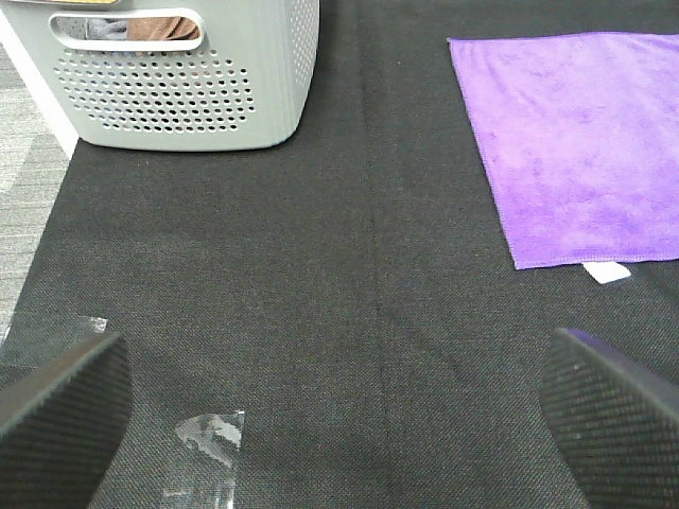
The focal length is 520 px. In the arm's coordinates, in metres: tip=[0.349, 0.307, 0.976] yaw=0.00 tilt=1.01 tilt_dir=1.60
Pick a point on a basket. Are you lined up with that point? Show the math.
Basket: at (180, 89)
Where the gripper would land if lowered straight down: below the picture
Gap right in the picture ≈ -0.130 m
Gap up in the picture ≈ 0.297 m
Picture right, in the arm's axes = (cos(yaw), sin(yaw)) = (cos(0.00), sin(0.00)) = (1.000, 0.000)
Picture up, in the arm's axes = (-sin(yaw), cos(yaw)) = (0.000, 1.000)
Move = gap right × picture right + gap up × picture up = -0.130 × (1.000, 0.000) + 0.297 × (0.000, 1.000) = (-0.130, 0.297) m
New position = tip + move = (0.349, 0.307) + (-0.130, 0.297) = (0.219, 0.604) m
Length of the move = √((-0.130)² + 0.297²) = 0.324 m
Lined up (within 0.02 m)? 0.324 ≥ 0.02, so no
